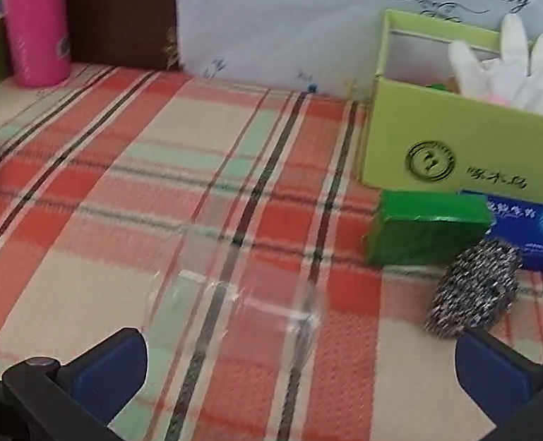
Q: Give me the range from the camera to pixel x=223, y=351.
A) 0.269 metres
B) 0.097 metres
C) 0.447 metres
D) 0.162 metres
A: A
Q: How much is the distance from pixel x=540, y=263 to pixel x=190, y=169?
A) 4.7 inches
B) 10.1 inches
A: B
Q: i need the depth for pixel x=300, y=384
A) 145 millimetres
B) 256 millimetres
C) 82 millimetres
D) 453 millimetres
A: B
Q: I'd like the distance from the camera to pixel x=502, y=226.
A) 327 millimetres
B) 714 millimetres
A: A
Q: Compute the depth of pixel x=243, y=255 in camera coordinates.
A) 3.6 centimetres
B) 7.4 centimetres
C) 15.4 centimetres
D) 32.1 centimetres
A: D
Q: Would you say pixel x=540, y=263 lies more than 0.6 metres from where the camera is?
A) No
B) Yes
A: A
